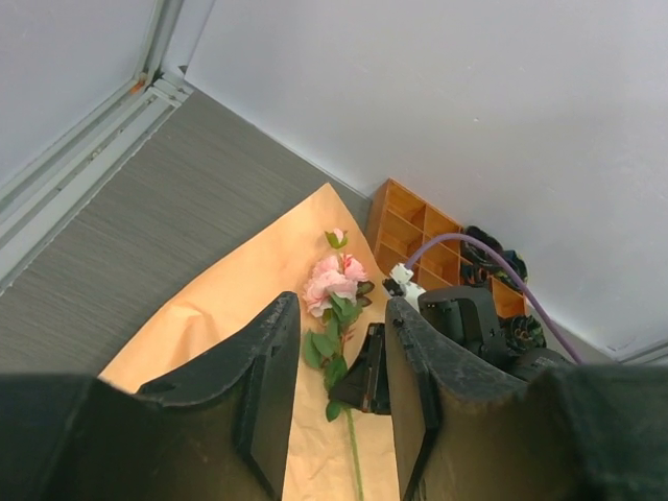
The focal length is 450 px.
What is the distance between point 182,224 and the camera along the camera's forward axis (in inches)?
23.42

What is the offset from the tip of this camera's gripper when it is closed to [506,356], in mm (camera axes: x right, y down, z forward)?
(167, 85, 284)

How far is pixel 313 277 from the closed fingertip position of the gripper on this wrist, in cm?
46.7

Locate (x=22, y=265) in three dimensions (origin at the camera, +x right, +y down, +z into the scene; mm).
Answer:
(-323, 16, 473)

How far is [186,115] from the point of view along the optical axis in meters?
0.712

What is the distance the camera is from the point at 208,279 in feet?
1.834

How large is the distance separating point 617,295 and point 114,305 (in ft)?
3.071

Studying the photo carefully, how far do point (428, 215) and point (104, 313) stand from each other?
1.898 ft

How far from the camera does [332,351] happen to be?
0.575 m

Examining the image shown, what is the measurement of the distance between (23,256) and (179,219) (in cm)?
17.7

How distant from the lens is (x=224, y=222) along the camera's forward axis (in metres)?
0.635

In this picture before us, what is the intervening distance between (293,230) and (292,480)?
323mm

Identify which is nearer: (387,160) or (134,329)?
(134,329)

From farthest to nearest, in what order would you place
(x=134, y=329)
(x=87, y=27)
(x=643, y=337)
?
1. (x=643, y=337)
2. (x=87, y=27)
3. (x=134, y=329)

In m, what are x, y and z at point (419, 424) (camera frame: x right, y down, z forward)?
(0.014, 0.029, 0.074)

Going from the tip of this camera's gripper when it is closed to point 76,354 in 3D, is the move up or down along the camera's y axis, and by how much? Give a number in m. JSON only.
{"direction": "down", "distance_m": 0.083}

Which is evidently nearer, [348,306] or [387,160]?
[348,306]

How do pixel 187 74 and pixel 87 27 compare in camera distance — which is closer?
pixel 87 27

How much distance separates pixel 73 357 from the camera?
44.5cm

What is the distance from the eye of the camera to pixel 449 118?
734 mm

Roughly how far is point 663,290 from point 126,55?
3.498 ft

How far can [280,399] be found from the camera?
105 millimetres

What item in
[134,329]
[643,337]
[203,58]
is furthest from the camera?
[643,337]

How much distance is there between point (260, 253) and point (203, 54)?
363mm

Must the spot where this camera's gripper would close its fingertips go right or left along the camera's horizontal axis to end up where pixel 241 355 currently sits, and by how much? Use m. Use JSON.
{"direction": "left", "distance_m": 0.021}

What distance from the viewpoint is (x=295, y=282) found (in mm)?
630

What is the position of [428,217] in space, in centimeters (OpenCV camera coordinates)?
(18.0, -6.2, 85.4)
